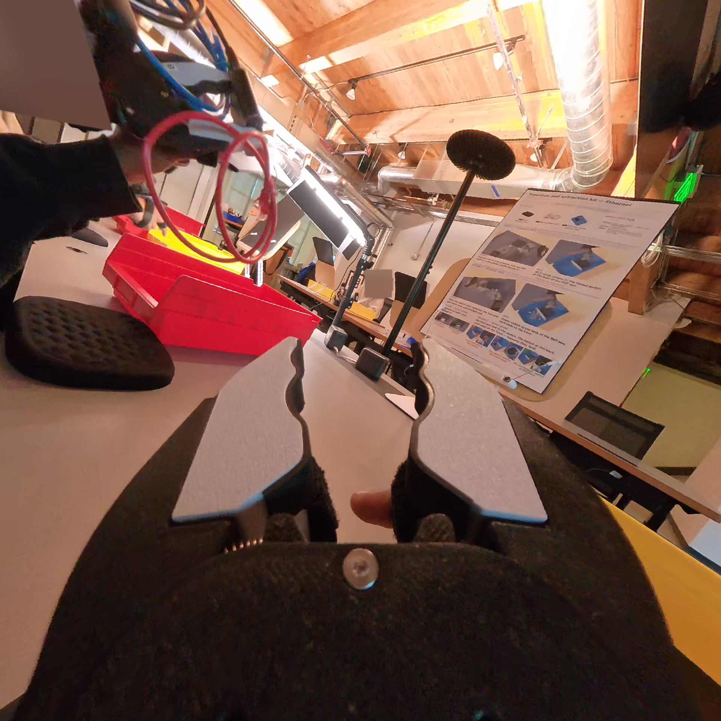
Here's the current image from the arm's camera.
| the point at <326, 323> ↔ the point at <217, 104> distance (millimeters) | 2792 |
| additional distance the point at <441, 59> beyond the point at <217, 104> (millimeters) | 2687 |
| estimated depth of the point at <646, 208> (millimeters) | 572 |
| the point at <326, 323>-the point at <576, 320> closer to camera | point at <576, 320> |
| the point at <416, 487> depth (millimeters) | 73 |
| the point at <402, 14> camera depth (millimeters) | 2573 |
